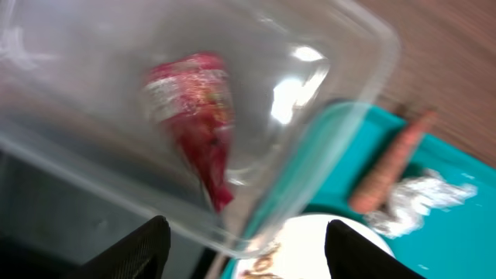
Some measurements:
- wrist-cam fingertip alignment to the glossy red wrapper: Left by 5.0 cm and up by 0.4 cm.
- the carrot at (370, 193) offset from the fingertips along pointing direction: 13.3 cm.
- the carrot horizontal side vs hand: Right.
- the glossy red wrapper along-axis distance ahead of gripper: 13.2 cm.
